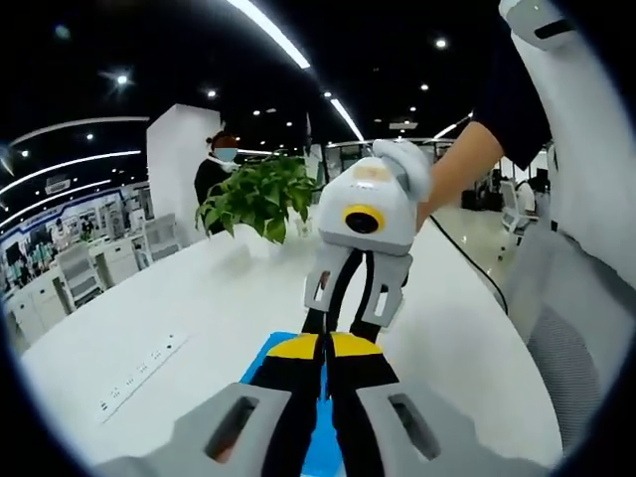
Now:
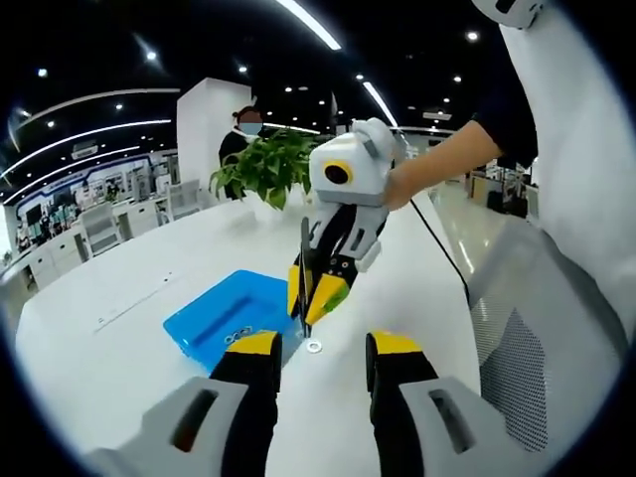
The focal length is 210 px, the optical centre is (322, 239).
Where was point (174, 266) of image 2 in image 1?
[172, 325]
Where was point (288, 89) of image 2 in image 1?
[256, 113]
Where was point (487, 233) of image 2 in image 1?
[466, 231]
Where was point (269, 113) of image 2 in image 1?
[237, 139]
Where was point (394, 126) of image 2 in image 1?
[360, 140]
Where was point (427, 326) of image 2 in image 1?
[484, 346]
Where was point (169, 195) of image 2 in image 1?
[145, 231]
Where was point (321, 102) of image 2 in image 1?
[289, 124]
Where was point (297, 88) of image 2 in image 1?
[265, 111]
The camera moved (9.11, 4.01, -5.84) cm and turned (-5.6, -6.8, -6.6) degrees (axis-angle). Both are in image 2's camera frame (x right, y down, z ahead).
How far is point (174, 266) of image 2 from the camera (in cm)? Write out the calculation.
Match in image 1: (172, 325)
Lens distortion: too large to triangulate
Depth ≈ 44.0 cm
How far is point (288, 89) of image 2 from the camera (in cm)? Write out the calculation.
Match in image 1: (256, 113)
Lens distortion: too large to triangulate
Depth ≈ 360.0 cm
